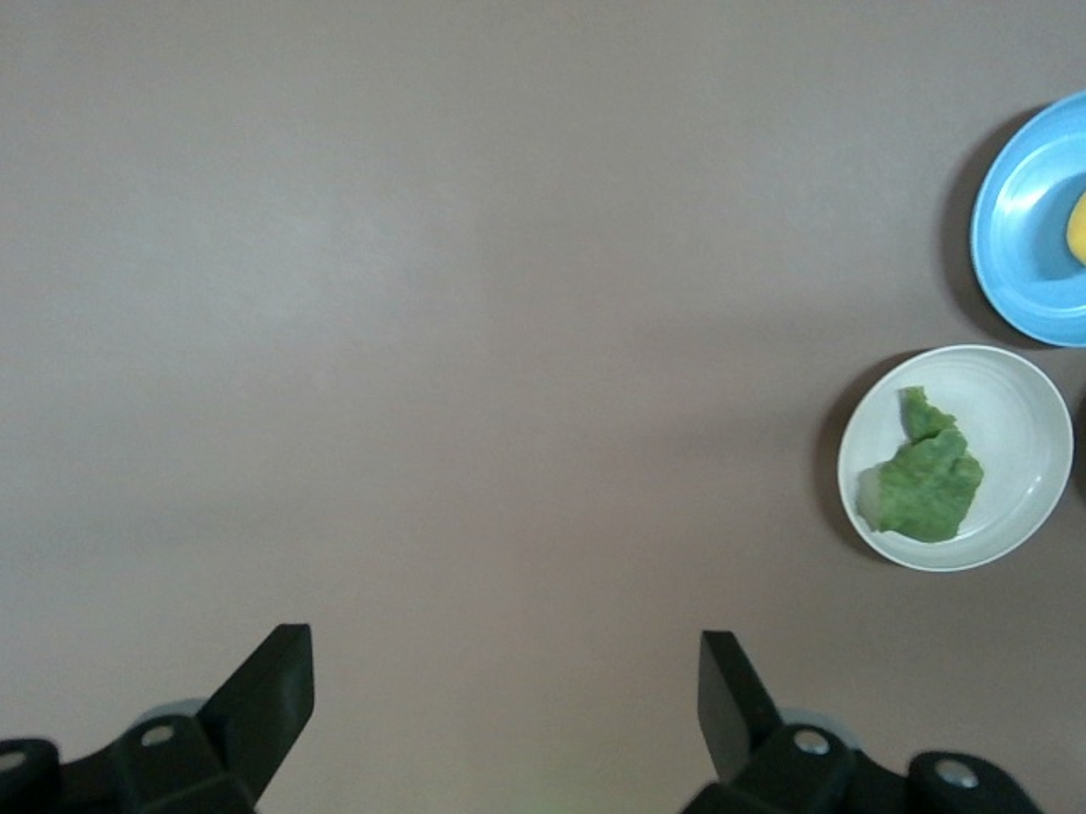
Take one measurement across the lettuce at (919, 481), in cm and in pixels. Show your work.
Physical span: about 11.1 cm
Edges: (896, 532), (951, 414)
Span in the image = sqrt((951 - 896)^2 + (532 - 414)^2) = 130 px
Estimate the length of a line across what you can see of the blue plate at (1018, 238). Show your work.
Physical span: about 16.4 cm
Edges: (1027, 121), (1027, 334)
Span in the image = 334 - 121 = 213 px
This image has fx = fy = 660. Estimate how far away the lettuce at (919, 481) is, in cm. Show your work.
Distance = focal length * physical span / span in the image = 660 * 11.1 / 130 = 56.4 cm
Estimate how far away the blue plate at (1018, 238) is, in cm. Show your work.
Distance = focal length * physical span / span in the image = 660 * 16.4 / 213 = 50.8 cm
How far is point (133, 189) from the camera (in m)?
0.522
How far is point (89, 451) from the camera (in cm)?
56.4
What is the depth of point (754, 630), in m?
0.603
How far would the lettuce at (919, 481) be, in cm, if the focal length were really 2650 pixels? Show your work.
Distance = focal length * physical span / span in the image = 2650 * 11.1 / 130 = 226.3 cm
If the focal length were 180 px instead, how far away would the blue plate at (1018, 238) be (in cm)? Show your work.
Distance = focal length * physical span / span in the image = 180 * 16.4 / 213 = 13.9 cm
